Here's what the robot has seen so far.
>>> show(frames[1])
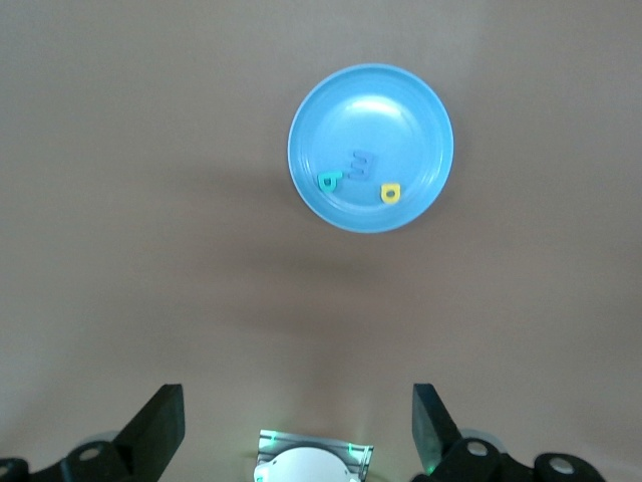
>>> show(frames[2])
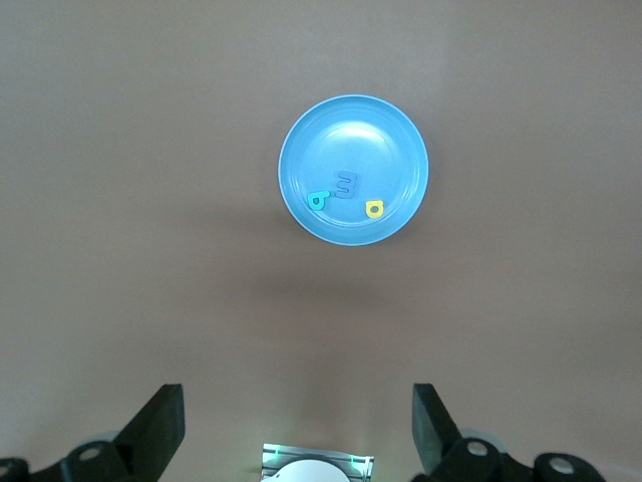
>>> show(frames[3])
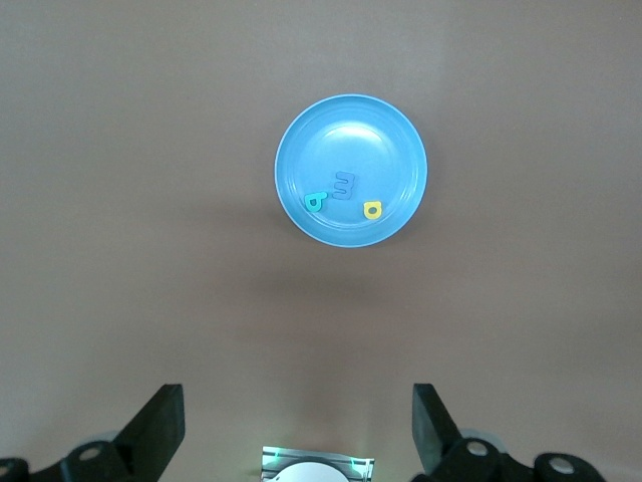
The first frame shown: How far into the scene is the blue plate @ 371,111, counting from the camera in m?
0.464 meters
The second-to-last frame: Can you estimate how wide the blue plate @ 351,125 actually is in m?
0.199 meters
